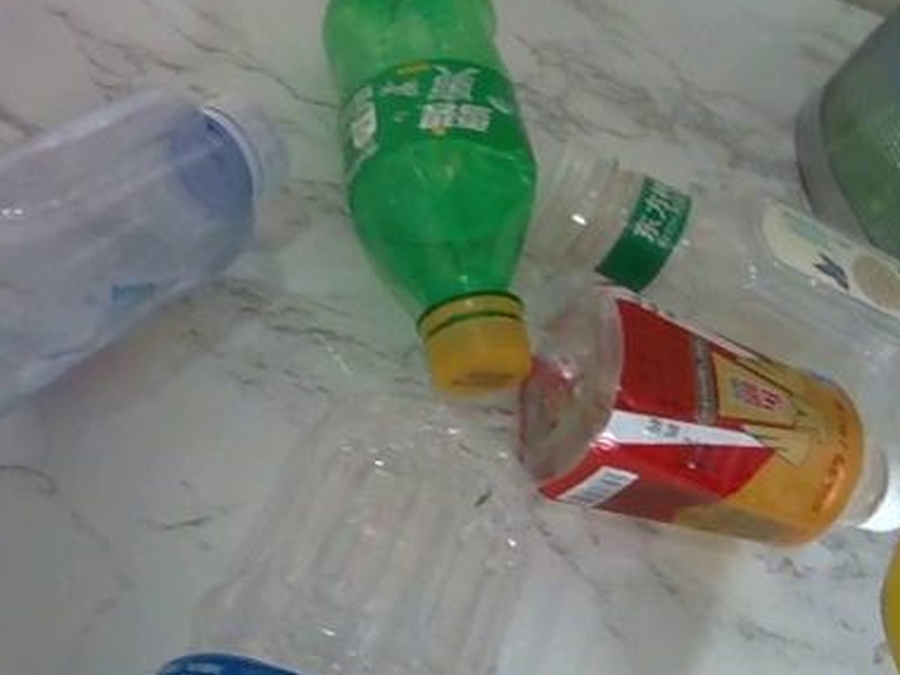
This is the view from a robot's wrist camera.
[request] How far ahead, along the approach direction, is the green bottle from the gripper fingers? Use cm. Leave out the unit.
[reply] 19.3
